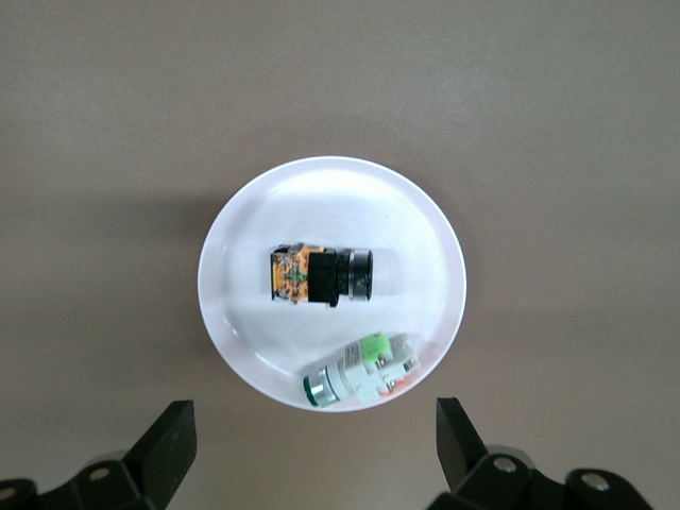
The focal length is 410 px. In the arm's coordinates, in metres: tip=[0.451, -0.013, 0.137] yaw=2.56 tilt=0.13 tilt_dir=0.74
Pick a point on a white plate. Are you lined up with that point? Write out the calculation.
White plate: at (329, 201)
Going straight down, the gripper lands at: (329, 308)
Error right in the image ≈ -0.001 m
Error up in the image ≈ 0.067 m
Image right, in the arm's axes = (cos(yaw), sin(yaw)) = (cos(2.56), sin(2.56)) = (-0.836, 0.549)
Image up, in the arm's axes = (-sin(yaw), cos(yaw)) = (-0.549, -0.836)
Move = error right · image right + error up · image up = -0.001 · (-0.836, 0.549) + 0.067 · (-0.549, -0.836) = (-0.036, -0.057) m
Goal = tip + move = (0.451, -0.013) + (-0.036, -0.057) = (0.415, -0.070) m
Distance to move = √((-0.036)² + (-0.057)²) = 0.067 m
Lined up (within 0.02 m)? 0.067 ≥ 0.02, so no
